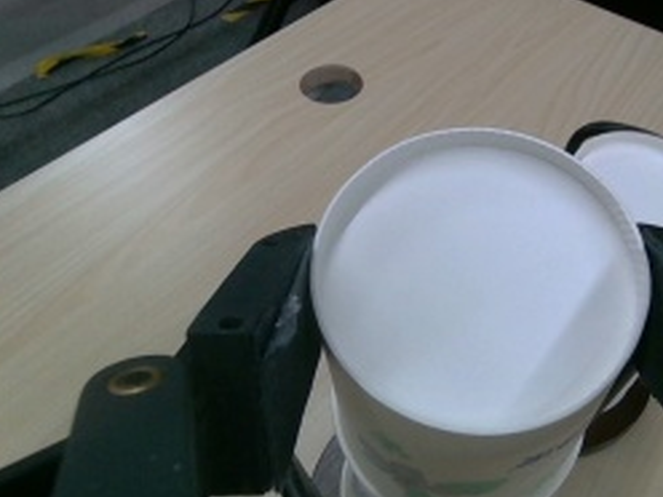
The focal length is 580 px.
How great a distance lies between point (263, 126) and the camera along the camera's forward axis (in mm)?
433

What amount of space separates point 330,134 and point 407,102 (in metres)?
0.07

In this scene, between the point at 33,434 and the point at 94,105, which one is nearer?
the point at 33,434

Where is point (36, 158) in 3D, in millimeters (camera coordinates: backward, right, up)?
(-1466, -685, 214)

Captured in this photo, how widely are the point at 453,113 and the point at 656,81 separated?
7.09 inches

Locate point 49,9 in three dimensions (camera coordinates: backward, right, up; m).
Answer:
(-1.748, -0.792, 0.684)

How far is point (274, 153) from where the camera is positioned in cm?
41.5

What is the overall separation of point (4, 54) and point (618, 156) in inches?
73.32

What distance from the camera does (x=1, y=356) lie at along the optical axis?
333 millimetres

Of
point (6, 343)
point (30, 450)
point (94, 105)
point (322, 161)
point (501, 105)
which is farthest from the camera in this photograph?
point (94, 105)

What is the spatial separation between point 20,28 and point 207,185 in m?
1.65

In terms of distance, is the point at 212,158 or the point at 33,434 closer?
the point at 33,434

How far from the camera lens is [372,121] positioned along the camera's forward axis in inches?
16.93

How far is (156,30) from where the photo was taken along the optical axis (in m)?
1.78

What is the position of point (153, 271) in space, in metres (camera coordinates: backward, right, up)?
(-0.361, -0.103, -0.013)

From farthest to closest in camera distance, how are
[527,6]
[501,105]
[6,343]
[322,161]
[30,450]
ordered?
[527,6]
[501,105]
[322,161]
[6,343]
[30,450]

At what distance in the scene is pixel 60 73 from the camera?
166.0cm

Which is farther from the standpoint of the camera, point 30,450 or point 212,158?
point 212,158

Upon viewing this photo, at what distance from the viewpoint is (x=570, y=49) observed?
475 mm

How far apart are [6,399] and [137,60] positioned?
1.55 metres

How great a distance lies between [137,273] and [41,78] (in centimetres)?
152.2

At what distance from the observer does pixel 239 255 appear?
363 mm

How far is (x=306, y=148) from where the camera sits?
0.42 m
